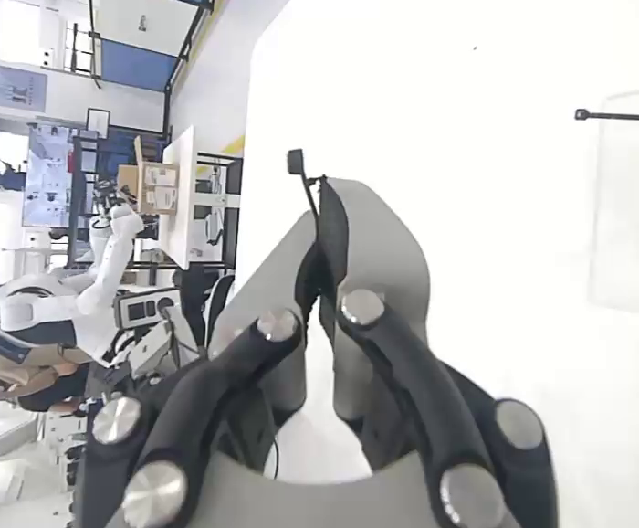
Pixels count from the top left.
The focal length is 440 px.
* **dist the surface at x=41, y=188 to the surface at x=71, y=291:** 3.3 m
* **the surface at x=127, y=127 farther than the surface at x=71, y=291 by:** 3.0 m
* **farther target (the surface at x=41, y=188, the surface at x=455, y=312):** the surface at x=41, y=188
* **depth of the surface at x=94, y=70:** 4.4 m
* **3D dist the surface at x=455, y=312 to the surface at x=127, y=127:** 5.3 m
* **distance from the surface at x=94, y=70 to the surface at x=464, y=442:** 5.5 m
